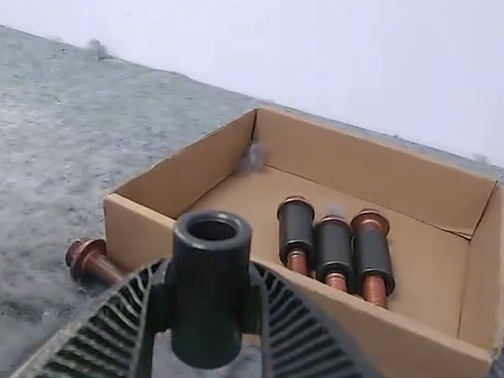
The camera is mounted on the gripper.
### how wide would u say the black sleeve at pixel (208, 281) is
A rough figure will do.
About 0.02m.

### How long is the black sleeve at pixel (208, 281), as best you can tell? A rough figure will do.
About 0.04m.

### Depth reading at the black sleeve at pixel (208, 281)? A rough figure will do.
About 0.10m.

